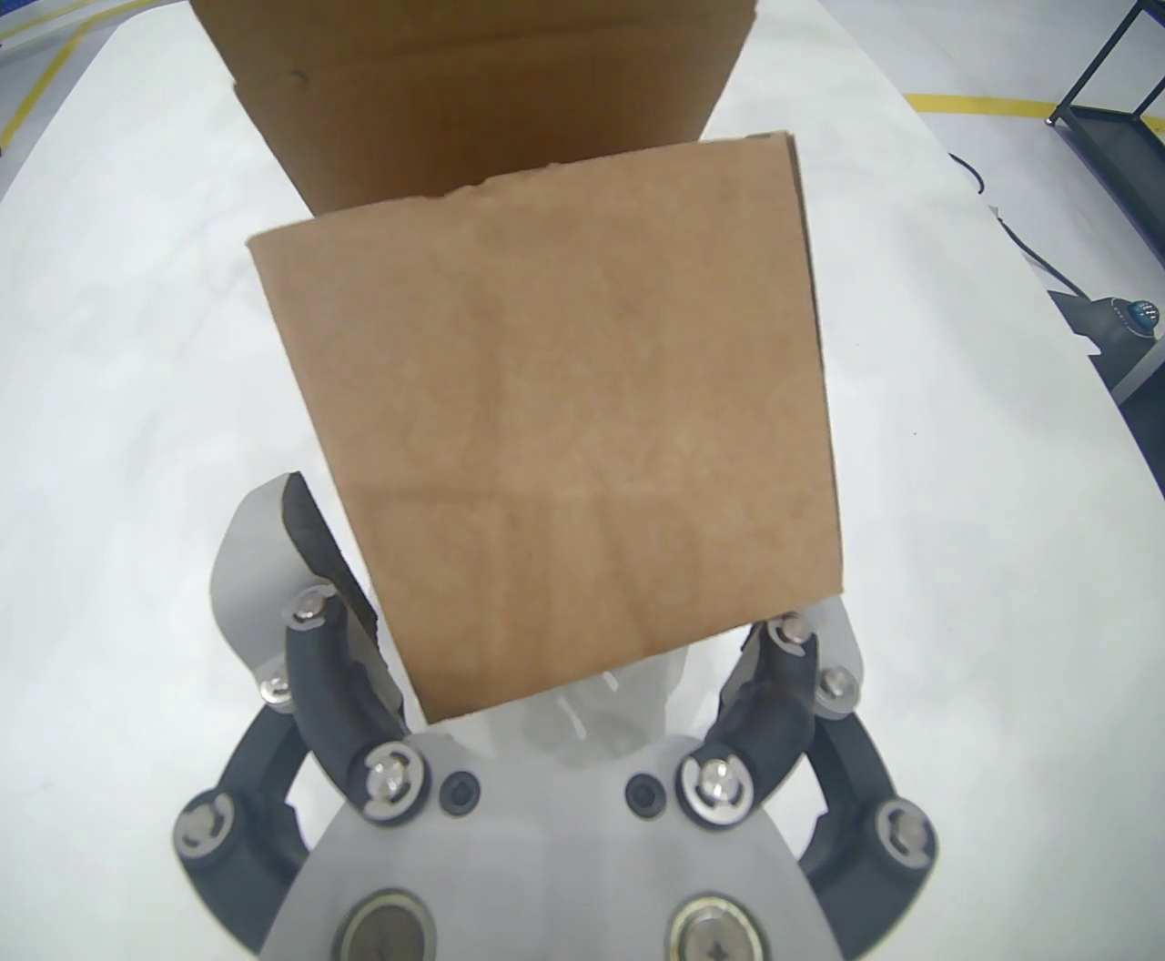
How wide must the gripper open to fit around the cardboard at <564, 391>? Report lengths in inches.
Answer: 3.0 in
